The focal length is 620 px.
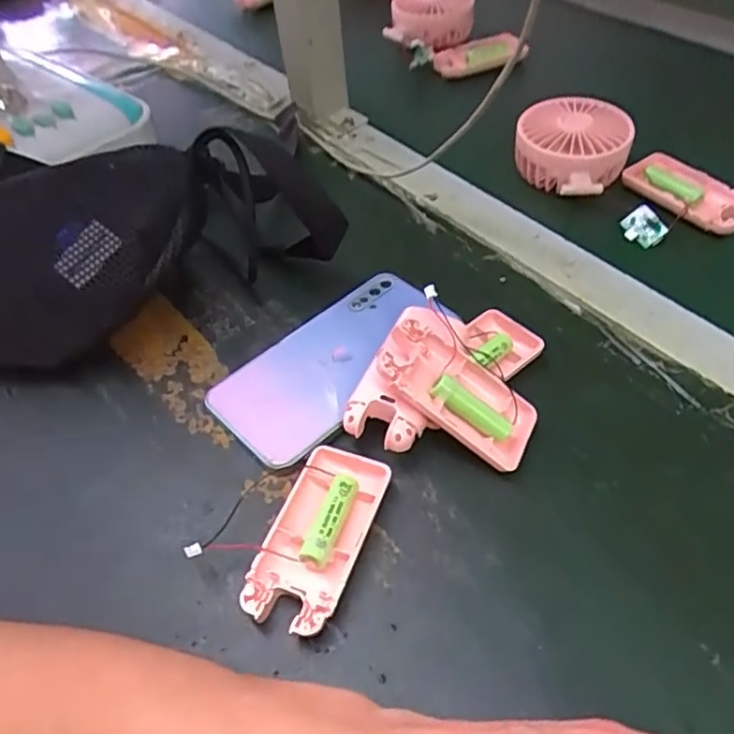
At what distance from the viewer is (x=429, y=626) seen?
289 mm

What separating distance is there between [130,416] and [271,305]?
0.118 metres

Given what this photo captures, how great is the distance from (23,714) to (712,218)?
1.644 feet

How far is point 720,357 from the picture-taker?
0.380m

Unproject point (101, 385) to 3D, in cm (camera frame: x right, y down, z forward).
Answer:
(-17.1, 1.2, 39.6)

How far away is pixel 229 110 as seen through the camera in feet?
2.254

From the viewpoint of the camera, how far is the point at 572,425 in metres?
0.350

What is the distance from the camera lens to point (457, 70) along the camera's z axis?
26.02 inches

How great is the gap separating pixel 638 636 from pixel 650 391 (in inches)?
5.73

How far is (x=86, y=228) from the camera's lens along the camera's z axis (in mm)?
379

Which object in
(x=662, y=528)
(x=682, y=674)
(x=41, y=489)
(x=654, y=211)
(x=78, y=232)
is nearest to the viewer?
(x=682, y=674)

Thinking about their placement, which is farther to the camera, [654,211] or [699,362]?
[654,211]

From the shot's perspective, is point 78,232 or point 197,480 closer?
point 197,480

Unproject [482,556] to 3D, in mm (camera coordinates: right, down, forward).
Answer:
(58, 95, 310)

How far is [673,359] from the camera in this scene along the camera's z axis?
1.256ft

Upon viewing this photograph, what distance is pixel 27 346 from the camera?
39.0cm

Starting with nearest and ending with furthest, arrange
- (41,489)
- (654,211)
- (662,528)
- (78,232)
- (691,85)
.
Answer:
(662,528) → (41,489) → (78,232) → (654,211) → (691,85)

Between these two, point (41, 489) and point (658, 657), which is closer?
point (658, 657)

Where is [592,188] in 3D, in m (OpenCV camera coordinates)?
(0.174, -0.137, 0.475)

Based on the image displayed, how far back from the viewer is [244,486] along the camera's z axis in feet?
1.110

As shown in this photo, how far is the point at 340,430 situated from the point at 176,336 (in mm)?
143

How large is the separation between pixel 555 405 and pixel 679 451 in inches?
2.75

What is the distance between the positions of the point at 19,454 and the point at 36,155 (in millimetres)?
283
